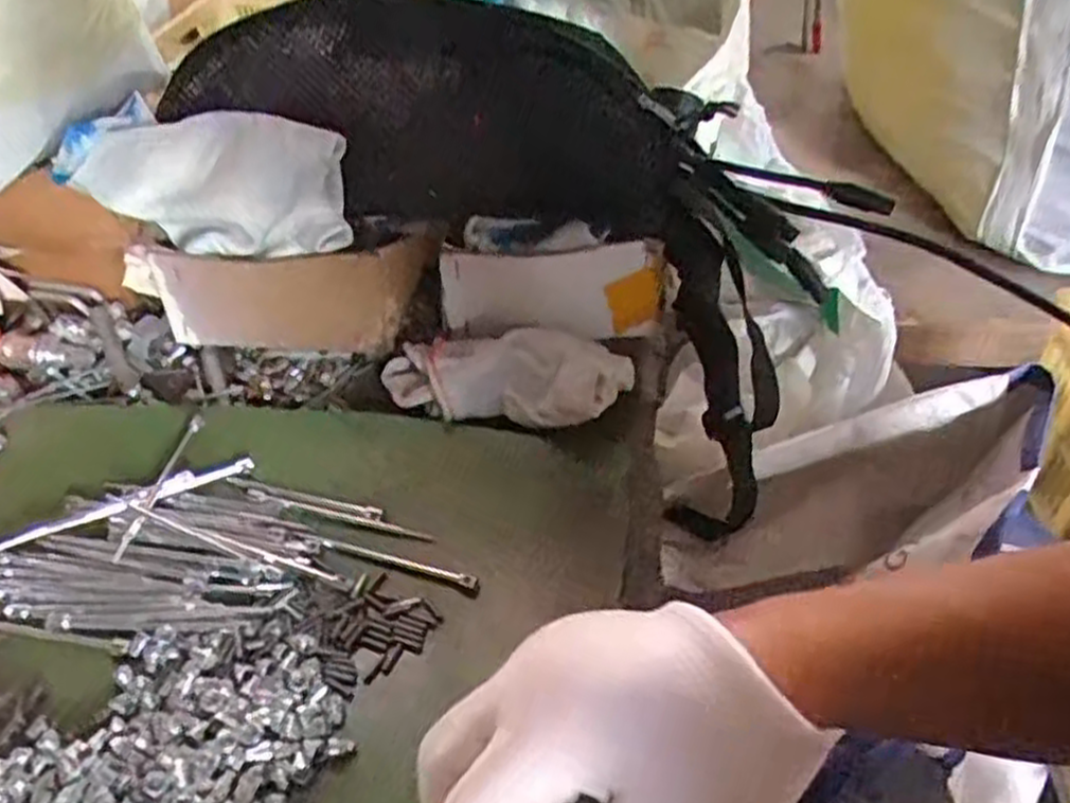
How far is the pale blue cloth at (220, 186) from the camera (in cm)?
42.1
